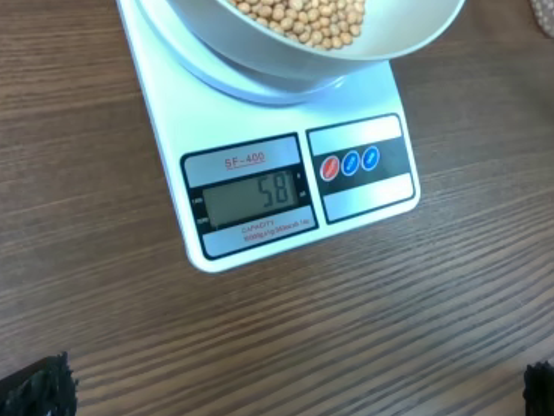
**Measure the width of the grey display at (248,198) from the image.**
about 2.1cm

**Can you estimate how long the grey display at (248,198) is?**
about 5.0cm

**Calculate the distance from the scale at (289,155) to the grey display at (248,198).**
about 3.4cm

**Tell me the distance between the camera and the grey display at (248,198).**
about 25.9cm

